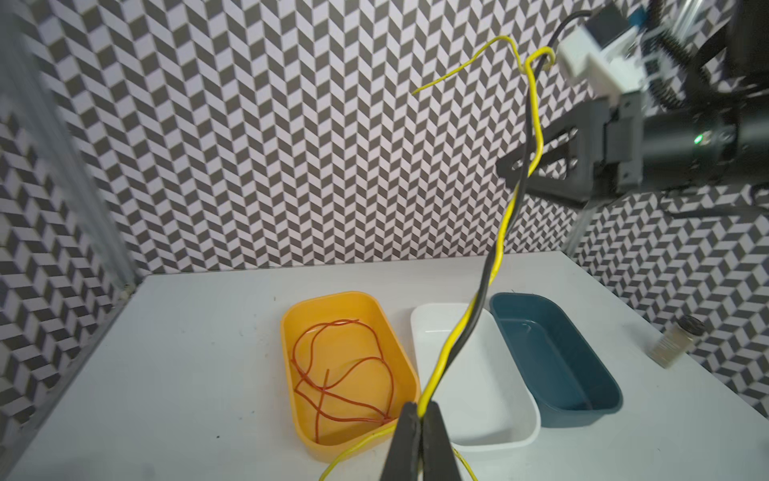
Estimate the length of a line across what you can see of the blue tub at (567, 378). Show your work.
True span ≈ 26.1 cm
Opposite edges: (530, 294), (588, 424)
Span in the image = √((588 − 530)² + (424 − 294)²) = 142 px
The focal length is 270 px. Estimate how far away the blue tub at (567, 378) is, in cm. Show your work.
Distance from the camera = focal length × true span / span in the image = 270 × 26.1 / 142 = 49.6 cm
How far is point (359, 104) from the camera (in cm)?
50.0
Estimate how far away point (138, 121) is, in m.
0.43
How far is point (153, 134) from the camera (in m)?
0.44
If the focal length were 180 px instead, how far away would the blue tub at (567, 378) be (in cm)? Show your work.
Distance from the camera = focal length × true span / span in the image = 180 × 26.1 / 142 = 33.1 cm
